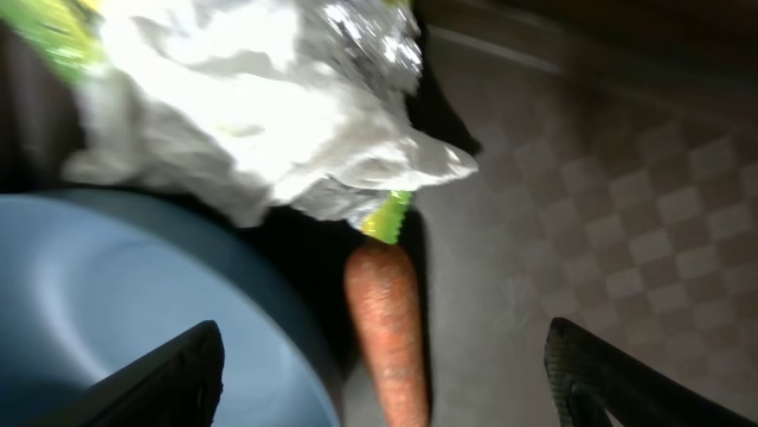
What's the approach-axis offset to the large blue bowl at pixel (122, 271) from the fingertips?
(A) 5.7 inches
(B) 3.5 inches
-> B
Is the carrot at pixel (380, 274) positioned less than 0.89 inches from the arm's fingertips?
(A) Yes
(B) No
-> B
Right or left: which way to slide the gripper toward the large blue bowl?
(A) left
(B) right
-> A
